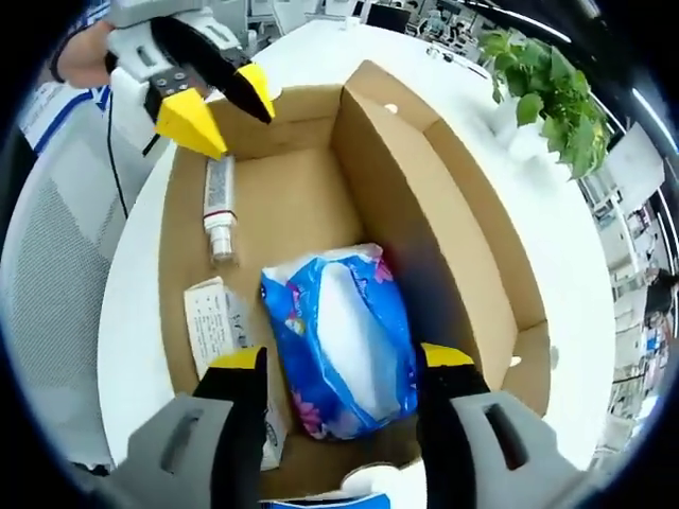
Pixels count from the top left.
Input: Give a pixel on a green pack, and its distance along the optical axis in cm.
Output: I can't find the green pack in this picture.
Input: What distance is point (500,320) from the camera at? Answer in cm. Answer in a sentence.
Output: The depth is 14.3 centimetres.
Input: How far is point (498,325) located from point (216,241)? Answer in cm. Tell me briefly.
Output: Roughly 23.5 centimetres.
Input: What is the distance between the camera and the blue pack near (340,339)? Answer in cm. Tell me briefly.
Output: Looks like 12.4 centimetres.
